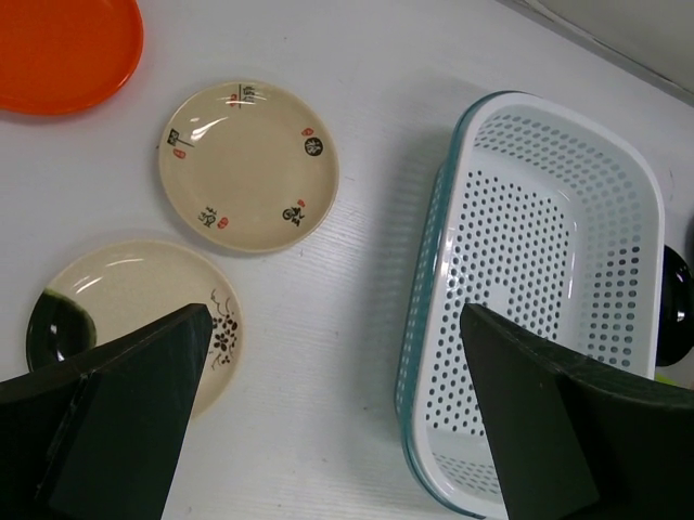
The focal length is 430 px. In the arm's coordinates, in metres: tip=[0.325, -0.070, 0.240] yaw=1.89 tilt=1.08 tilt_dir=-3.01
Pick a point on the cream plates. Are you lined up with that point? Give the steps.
Cream plates: pixel (130, 294)
Going straight down, the gripper lands at: (255, 325)
Offset right in the image: about -0.098 m
Offset up in the image: about 0.024 m
Image right, in the arm's axes = (cos(yaw), sin(yaw)) = (cos(1.89), sin(1.89)) = (-0.314, 0.949)
Image up, in the arm's axes = (-sin(yaw), cos(yaw)) = (-0.949, -0.314)
Move = offset right * image right + offset up * image up = -0.098 * (-0.314, 0.949) + 0.024 * (-0.949, -0.314) = (0.008, -0.101) m
New position = tip + move = (0.325, -0.070) + (0.008, -0.101) = (0.333, -0.171) m
Length of the move = sqrt(0.008^2 + (-0.101)^2) = 0.101 m
Lined up (within 0.02 m)? 0.101 >= 0.02, so no
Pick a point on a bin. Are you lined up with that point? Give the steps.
Bin: pixel (543, 294)
Going straight down, the gripper lands at: (255, 325)
Offset right in the image: about 0.305 m
Offset up in the image: about 0.034 m
Image right, in the arm's axes = (cos(yaw), sin(yaw)) = (cos(1.89), sin(1.89)) = (-0.314, 0.949)
Image up, in the arm's axes = (-sin(yaw), cos(yaw)) = (-0.949, -0.314)
Move = offset right * image right + offset up * image up = 0.305 * (-0.314, 0.949) + 0.034 * (-0.949, -0.314) = (-0.128, 0.279) m
New position = tip + move = (0.325, -0.070) + (-0.128, 0.279) = (0.197, 0.209) m
Length of the move = sqrt((-0.128)^2 + 0.279^2) = 0.307 m
Lined up (within 0.02 m)? 0.307 >= 0.02, so no
